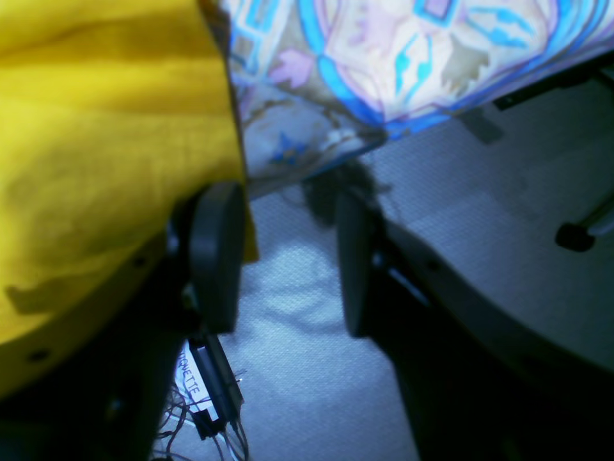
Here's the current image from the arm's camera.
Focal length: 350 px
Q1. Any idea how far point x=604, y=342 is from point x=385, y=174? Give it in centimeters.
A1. Best guess: 73.5 centimeters.

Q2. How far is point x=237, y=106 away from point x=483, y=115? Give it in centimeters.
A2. Roughly 94.3 centimeters in a straight line.

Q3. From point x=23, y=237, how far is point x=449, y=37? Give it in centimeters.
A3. 14.8 centimeters

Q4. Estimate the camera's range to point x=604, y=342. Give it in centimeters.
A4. Point x=604, y=342 sits about 96.4 centimeters away.

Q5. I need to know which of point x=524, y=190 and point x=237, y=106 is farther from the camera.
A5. Point x=524, y=190 is deeper.

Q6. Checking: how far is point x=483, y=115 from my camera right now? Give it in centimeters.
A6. Its depth is about 89.8 centimeters.

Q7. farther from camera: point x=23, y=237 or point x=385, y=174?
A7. I'd go with point x=385, y=174.

